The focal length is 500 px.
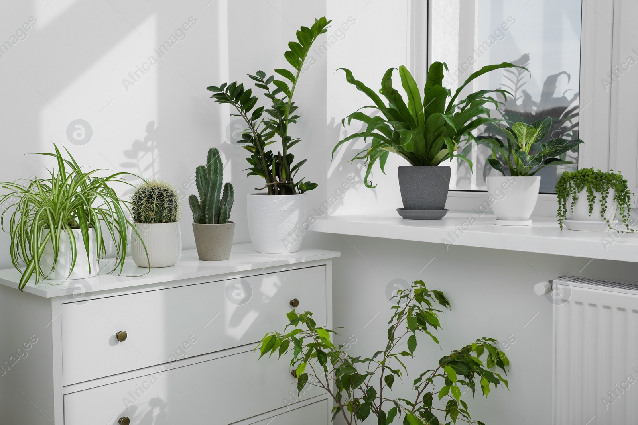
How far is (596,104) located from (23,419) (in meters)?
1.76

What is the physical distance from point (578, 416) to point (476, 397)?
37 centimetres

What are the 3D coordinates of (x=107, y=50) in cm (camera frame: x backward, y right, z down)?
(-155, -65, -50)

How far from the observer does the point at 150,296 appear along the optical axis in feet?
4.17

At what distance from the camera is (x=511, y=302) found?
4.70 feet

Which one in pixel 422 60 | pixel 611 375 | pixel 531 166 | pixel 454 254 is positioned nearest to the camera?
pixel 611 375

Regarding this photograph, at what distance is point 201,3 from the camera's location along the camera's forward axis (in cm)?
176

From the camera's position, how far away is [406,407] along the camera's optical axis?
1.72 meters

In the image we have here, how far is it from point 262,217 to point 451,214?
0.65m

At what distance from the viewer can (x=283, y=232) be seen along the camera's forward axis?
5.25 feet

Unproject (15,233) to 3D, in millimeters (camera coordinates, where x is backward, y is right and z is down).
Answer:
(-1246, -754, 53)

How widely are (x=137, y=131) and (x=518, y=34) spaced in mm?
1291

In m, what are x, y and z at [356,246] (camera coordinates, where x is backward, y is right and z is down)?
(-1.87, 0.14, 0.13)

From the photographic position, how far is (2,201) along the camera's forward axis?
4.06 ft

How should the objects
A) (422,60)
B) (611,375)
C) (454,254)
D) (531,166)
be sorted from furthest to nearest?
(422,60) > (454,254) > (531,166) > (611,375)

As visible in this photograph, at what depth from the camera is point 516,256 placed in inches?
56.1

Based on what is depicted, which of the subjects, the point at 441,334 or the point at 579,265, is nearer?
the point at 579,265

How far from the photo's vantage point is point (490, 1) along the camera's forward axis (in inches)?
68.7

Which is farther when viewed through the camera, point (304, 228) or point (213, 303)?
point (304, 228)

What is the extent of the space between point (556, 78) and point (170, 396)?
147 cm

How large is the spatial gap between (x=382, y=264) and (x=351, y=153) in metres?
0.41

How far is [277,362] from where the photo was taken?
1.54m

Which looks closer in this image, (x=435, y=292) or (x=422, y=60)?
(x=435, y=292)
